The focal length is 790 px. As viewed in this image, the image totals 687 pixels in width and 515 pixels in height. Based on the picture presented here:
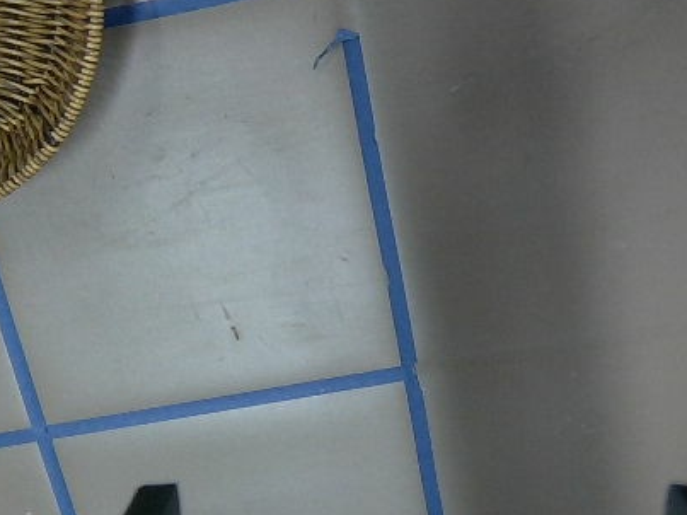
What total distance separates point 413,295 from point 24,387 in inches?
9.67

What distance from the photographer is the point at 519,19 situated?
0.423m

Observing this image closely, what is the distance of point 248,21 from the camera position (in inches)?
16.81

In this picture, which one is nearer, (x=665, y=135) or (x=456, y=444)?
(x=665, y=135)

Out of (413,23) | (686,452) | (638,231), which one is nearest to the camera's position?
(413,23)

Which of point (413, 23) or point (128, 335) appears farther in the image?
point (128, 335)

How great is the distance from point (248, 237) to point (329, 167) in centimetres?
6.3

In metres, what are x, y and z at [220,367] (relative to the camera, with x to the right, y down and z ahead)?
(-0.075, 0.067, 0.481)

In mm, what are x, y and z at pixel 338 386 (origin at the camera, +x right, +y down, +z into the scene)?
(-3, 78, 483)

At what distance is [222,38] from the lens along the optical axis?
430mm

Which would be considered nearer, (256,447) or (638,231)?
(638,231)

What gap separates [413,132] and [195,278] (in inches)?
6.03

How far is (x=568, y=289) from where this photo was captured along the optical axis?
46.2 centimetres

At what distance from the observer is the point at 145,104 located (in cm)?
44.0

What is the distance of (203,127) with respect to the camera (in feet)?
1.452

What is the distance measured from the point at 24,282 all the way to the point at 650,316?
0.370 metres

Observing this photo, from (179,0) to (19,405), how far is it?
264 millimetres

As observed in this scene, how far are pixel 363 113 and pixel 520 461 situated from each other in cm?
23.5

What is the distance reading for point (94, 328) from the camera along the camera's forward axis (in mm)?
477

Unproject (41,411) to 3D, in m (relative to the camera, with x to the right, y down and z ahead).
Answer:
(-0.188, 0.096, 0.492)

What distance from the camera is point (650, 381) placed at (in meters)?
0.476

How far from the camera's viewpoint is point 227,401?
487 mm

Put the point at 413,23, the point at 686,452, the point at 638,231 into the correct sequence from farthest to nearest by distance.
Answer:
the point at 686,452, the point at 638,231, the point at 413,23
